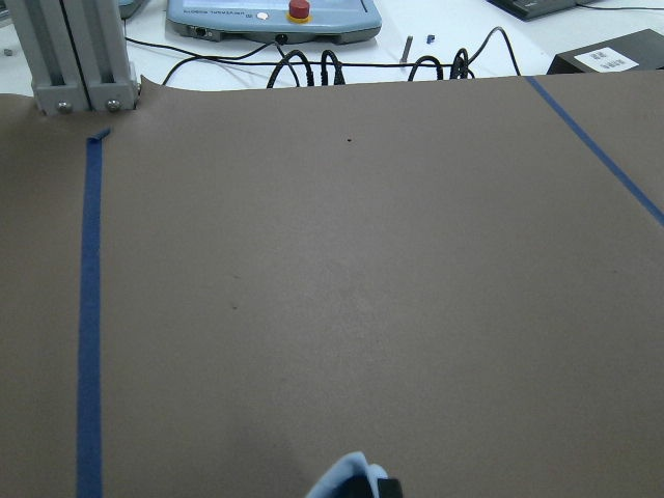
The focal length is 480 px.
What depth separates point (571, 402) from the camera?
0.840 feet

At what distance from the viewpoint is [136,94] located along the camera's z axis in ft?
1.179

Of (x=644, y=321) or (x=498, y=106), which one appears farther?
(x=498, y=106)

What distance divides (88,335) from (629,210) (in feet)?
1.250

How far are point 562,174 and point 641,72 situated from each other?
249 millimetres

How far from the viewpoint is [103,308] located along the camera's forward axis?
0.257 m

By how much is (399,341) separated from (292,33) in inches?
20.89

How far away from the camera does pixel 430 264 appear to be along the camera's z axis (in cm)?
30.8

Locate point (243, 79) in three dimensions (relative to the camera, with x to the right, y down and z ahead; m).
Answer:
(-0.115, -0.215, 0.612)

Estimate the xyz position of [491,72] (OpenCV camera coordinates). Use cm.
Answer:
(23.3, -25.9, 70.7)

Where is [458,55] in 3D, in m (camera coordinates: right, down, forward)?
(0.142, -0.218, 0.545)

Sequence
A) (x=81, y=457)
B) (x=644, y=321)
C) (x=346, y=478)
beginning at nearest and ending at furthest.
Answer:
(x=346, y=478)
(x=81, y=457)
(x=644, y=321)

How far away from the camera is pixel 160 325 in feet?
0.836

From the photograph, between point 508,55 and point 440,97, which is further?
point 508,55

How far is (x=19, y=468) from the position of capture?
202mm

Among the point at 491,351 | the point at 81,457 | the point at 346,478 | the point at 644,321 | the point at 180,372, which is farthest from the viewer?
the point at 644,321

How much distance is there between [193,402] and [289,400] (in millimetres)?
46

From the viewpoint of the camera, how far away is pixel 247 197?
32.5 cm

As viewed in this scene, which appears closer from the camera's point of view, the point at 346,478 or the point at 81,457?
the point at 346,478

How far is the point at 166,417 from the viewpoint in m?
0.224

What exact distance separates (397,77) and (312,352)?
0.511 m

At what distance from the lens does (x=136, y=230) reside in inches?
11.60

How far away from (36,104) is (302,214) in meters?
0.218
